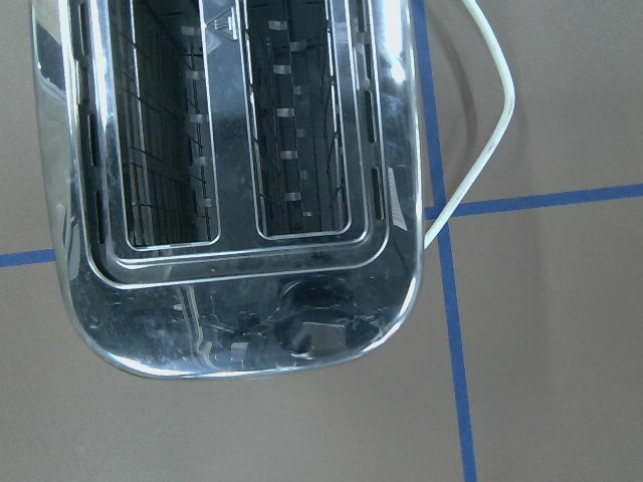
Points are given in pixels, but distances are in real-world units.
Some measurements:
est. distance the spot at (x=244, y=309) to the spot at (x=502, y=32)	31.7 cm.
the spot at (x=502, y=32) or the spot at (x=244, y=309) farther away	The spot at (x=502, y=32).
distance camera to the spot at (x=513, y=430)	36.9 cm.
closer to viewer the spot at (x=242, y=335) vs the spot at (x=387, y=426)	The spot at (x=242, y=335).
